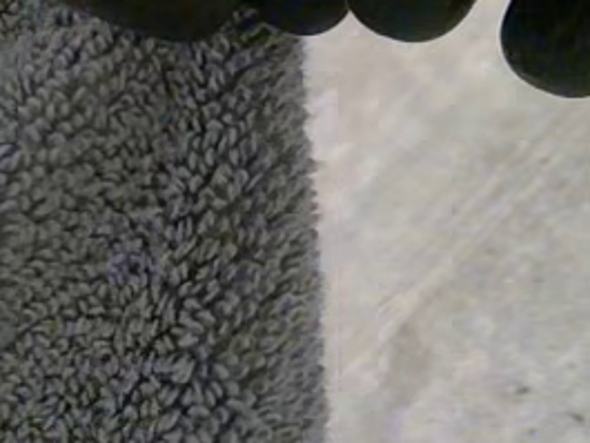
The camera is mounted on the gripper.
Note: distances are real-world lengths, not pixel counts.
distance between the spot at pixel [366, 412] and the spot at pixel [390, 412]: 19 millimetres
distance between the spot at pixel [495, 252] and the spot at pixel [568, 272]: 52 millimetres
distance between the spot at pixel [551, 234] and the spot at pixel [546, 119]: 79 millimetres
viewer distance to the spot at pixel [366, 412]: 663 millimetres
